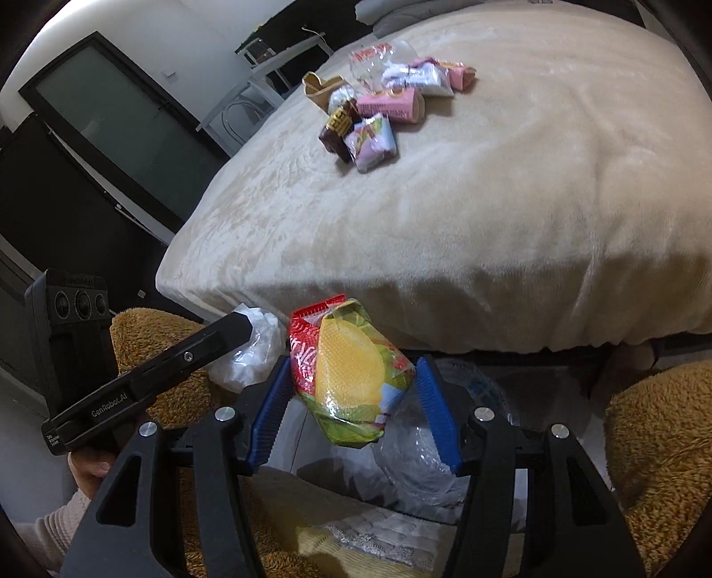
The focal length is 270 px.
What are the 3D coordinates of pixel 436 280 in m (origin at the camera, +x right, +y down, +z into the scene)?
(0.057, -0.010, 0.179)

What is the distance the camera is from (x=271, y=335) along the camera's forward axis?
0.521 feet

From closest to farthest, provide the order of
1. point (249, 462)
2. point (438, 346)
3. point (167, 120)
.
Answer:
point (249, 462), point (438, 346), point (167, 120)

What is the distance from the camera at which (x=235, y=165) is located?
0.564 meters

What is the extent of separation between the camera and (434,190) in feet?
0.589

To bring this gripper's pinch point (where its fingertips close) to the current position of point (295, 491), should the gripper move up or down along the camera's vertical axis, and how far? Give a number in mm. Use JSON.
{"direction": "down", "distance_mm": 296}

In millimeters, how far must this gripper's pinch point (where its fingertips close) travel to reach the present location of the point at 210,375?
88

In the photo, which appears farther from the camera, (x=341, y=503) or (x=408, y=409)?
(x=408, y=409)

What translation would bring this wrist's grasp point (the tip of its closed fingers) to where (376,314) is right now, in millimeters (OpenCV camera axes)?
(21, -19, 116)

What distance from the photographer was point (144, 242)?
1.002 metres

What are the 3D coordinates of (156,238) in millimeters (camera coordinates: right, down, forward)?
(-933, -271, 1038)

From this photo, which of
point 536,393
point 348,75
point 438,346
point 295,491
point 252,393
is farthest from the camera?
point 348,75

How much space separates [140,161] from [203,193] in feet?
1.552

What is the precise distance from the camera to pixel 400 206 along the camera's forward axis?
0.636 feet

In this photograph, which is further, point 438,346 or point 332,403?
point 438,346

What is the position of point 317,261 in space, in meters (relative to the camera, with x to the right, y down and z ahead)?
(-0.030, -0.029, 0.234)

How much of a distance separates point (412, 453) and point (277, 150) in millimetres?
649

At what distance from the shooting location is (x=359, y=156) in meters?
0.234

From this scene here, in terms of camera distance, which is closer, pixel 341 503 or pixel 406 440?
pixel 341 503

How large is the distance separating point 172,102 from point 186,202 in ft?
2.410

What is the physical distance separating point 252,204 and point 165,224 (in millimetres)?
1278

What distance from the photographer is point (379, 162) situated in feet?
0.772

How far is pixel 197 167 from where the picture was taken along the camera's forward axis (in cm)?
136.9

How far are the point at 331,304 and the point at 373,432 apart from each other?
0.064 meters

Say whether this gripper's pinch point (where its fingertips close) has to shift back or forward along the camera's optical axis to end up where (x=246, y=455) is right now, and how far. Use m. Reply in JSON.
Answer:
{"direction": "back", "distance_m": 0.067}

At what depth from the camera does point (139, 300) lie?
104.4 centimetres

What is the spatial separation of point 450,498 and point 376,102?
0.523 m
